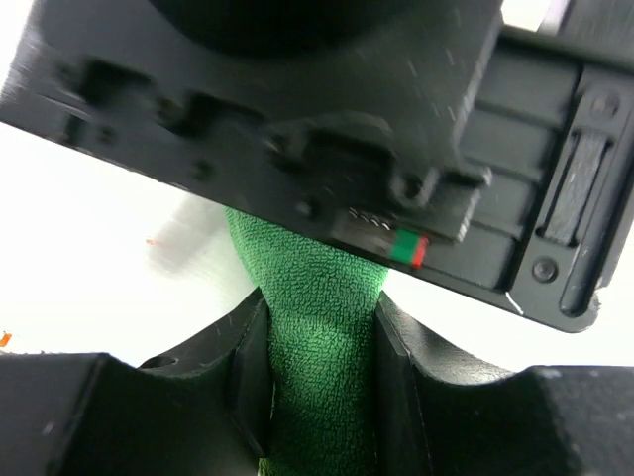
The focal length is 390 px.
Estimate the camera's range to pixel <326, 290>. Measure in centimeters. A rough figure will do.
Roughly 11 centimeters.
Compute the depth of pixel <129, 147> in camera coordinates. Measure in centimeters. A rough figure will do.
I'd estimate 7 centimeters.
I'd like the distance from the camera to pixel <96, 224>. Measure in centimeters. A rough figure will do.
That's 17 centimeters.
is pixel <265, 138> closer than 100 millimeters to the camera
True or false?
true
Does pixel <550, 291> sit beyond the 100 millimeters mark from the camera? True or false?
false
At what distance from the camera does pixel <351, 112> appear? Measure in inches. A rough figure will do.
2 inches or so.
